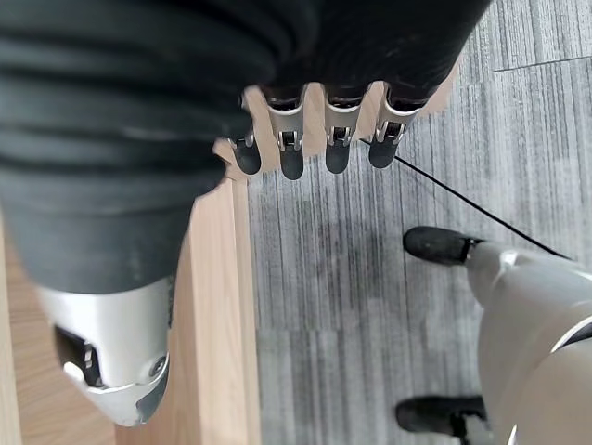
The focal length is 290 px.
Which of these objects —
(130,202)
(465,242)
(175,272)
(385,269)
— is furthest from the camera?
(385,269)

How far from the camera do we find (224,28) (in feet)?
0.161

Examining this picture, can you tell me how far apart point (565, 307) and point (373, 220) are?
16.02 inches

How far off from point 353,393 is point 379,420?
69 millimetres

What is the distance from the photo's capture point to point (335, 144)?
0.568 ft

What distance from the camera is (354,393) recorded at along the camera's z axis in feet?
1.950

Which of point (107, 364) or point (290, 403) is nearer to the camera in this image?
point (107, 364)

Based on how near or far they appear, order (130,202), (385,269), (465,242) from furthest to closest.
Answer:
(385,269), (465,242), (130,202)

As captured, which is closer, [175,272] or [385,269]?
[175,272]

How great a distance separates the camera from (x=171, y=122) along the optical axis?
0.162 ft

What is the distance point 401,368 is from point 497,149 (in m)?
0.449

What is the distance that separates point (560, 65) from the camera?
1.774 feet

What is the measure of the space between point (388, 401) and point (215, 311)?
0.394 meters

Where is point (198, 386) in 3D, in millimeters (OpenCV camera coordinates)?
(-212, 353, 608)

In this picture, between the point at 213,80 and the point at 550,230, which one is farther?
the point at 550,230

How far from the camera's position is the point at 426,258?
1.873ft

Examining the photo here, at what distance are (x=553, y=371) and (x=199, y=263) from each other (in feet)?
1.874

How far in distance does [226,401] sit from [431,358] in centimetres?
42.4

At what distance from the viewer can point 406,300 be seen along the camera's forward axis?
0.581 meters

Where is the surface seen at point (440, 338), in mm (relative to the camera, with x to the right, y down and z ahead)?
(274, 222, 564)

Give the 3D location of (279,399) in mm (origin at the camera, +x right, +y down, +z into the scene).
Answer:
(-37, 392, 629)

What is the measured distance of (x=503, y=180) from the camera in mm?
555

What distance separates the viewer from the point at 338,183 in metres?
0.623
